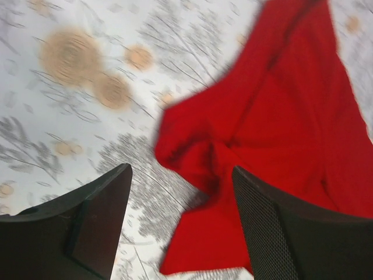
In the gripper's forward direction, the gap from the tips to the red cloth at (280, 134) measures 104 mm.
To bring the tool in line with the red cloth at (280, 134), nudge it right.
